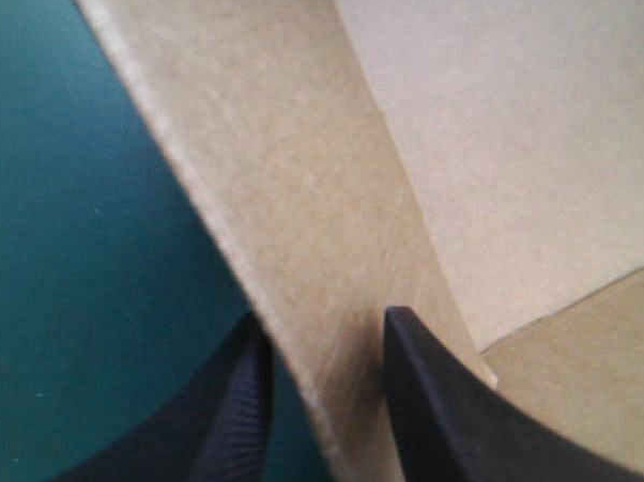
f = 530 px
more distant of pixel (120, 94) / pixel (468, 444) - Pixel (120, 94)
foreground pick, pixel (489, 103) vs pixel (342, 311) - Pixel (342, 311)
farther object (pixel (256, 125) | pixel (441, 121)) - Pixel (441, 121)
viewer distance to pixel (246, 255) - 0.090 m
